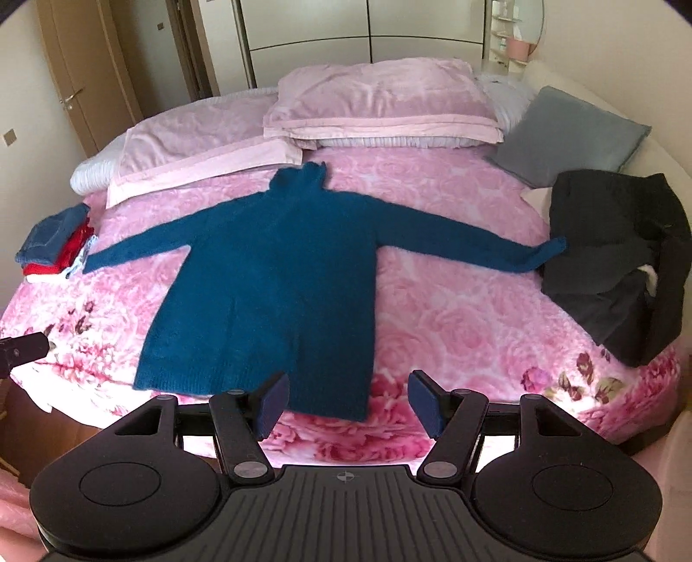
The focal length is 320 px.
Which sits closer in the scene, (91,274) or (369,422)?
(369,422)

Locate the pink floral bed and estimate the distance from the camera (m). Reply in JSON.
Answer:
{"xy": [454, 311], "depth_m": 0.565}

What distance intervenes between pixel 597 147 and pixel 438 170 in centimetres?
50.3

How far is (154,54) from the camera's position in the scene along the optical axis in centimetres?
226.6

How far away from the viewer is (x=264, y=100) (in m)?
0.987

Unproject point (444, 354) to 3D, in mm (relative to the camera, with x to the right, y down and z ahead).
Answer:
(162, 91, 512)

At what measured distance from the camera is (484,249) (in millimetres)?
659

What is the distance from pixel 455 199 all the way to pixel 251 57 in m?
2.063

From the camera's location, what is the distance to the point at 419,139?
94.5 centimetres

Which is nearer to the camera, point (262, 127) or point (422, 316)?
point (422, 316)

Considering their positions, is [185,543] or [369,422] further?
[369,422]

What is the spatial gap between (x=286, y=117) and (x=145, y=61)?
3.237m

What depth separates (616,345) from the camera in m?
0.448

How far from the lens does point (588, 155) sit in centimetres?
63.7

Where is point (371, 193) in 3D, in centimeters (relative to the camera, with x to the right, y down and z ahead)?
(6.7, -28.2, 82.7)

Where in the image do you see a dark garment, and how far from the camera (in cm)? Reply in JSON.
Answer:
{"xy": [614, 260], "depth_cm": 46.2}

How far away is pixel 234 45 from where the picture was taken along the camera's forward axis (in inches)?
64.99

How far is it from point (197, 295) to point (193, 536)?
0.658 m

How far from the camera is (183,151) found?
0.889 meters

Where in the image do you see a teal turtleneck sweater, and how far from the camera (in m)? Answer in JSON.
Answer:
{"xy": [268, 277], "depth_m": 0.639}

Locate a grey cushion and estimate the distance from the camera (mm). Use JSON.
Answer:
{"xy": [571, 134], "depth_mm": 669}
